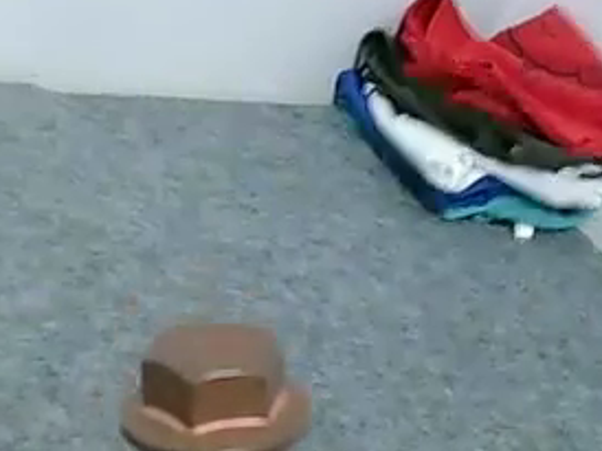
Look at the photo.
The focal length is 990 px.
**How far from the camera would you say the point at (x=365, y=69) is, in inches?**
27.9 inches

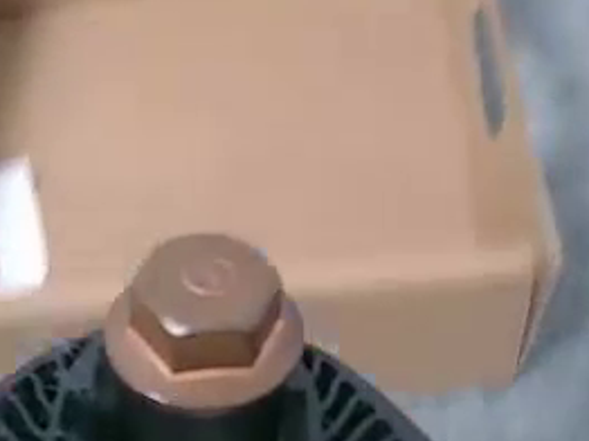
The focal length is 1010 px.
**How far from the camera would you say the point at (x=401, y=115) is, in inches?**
14.3 inches

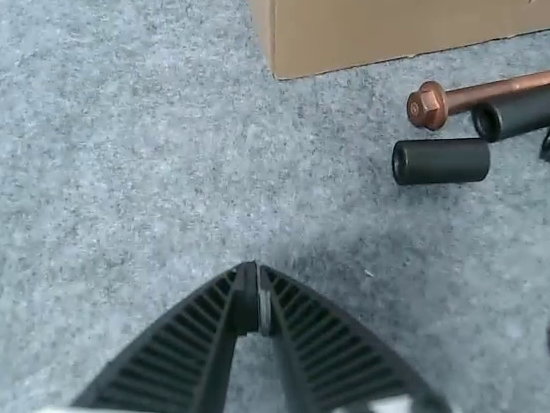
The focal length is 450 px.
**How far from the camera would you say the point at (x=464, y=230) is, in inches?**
7.1 inches

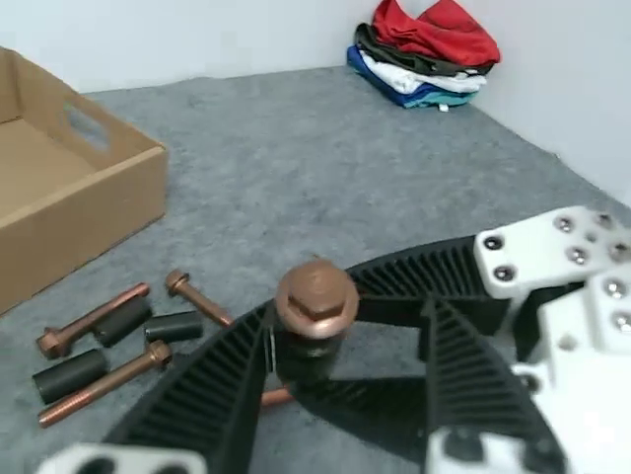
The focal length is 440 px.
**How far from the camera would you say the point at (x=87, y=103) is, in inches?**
14.0 inches

